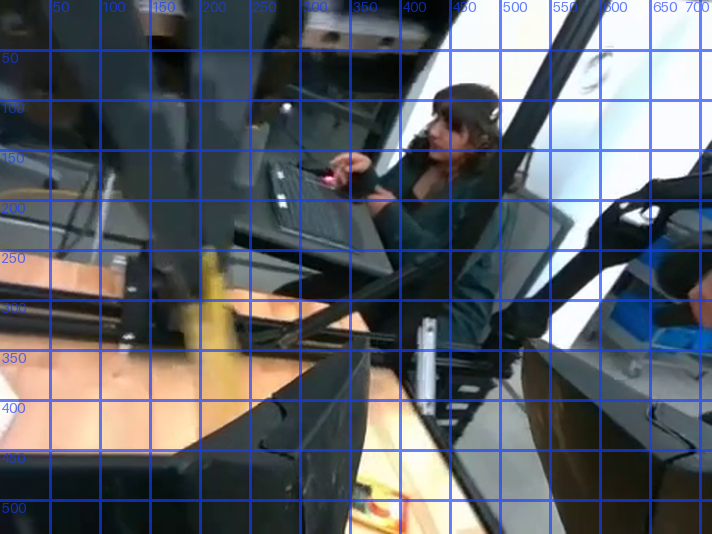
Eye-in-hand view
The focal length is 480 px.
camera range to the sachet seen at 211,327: 0.12 meters
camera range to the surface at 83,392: 0.54 meters
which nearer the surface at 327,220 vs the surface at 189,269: the surface at 189,269
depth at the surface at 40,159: 2.54 meters
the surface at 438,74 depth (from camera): 2.90 meters
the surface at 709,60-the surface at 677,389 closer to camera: the surface at 709,60
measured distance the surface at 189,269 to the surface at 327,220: 0.95 meters
